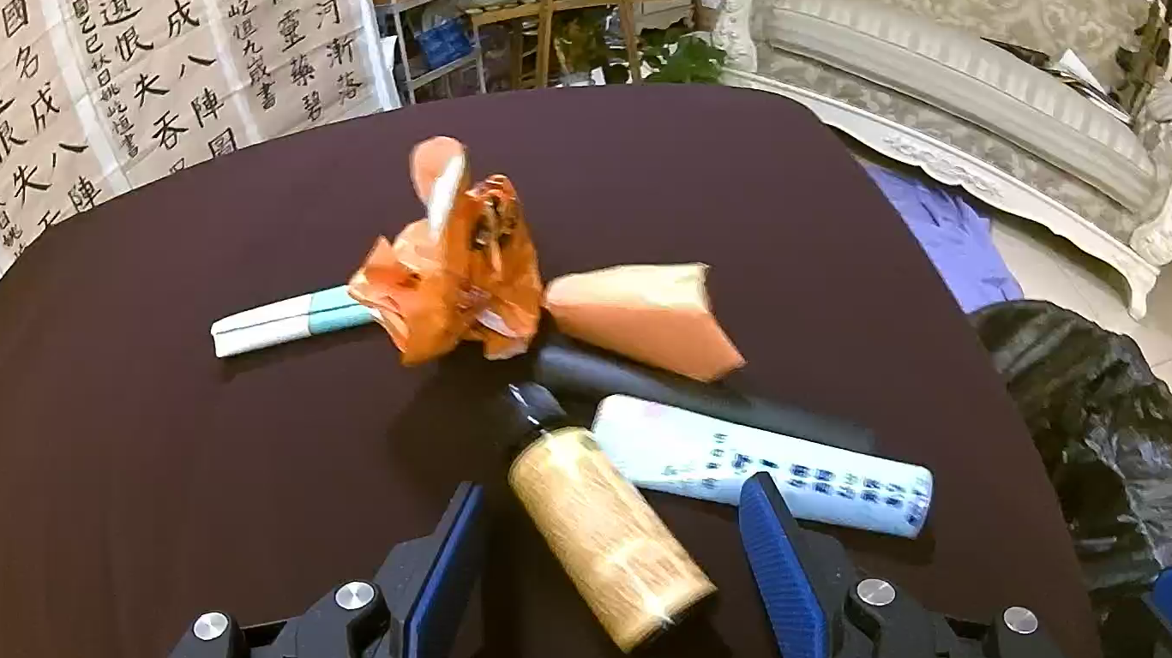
For a two-finger grasp, how wide is the gold spool at pixel 607,539, in meters?
Answer: 0.023 meters
Looking at this photo, is the white-and-teal stick at pixel 290,325 or the pale printed tube at pixel 807,475 farther from where the picture was taken?
A: the pale printed tube
B: the white-and-teal stick
Answer: B
farther from camera: the crumpled orange wrapper at pixel 457,286 or the black tube at pixel 667,389?
A: the black tube
B: the crumpled orange wrapper
Answer: A
How far into the scene is the gold spool at pixel 607,539, counting from the camera?
A: 0.418 meters
B: 0.207 meters
C: 0.103 meters
D: 0.843 meters
Answer: C
Estimate the true distance between the black tube at pixel 667,389 and the pale printed tube at pixel 807,475.
A: 0.044 meters
B: 0.081 meters
C: 0.146 meters
Answer: A
